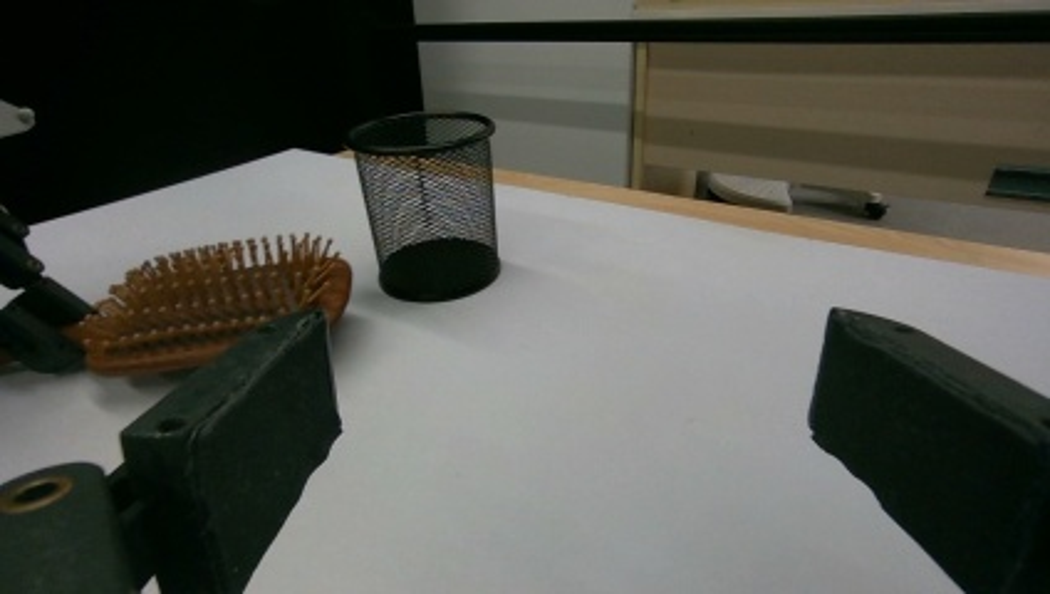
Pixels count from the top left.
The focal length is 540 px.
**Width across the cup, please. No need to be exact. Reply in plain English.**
The cup: about 8 cm.

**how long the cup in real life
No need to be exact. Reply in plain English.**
I make the cup about 13 cm.

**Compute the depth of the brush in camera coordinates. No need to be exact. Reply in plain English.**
30 cm.

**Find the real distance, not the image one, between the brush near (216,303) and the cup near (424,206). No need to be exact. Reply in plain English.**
Estimated: 13 cm.

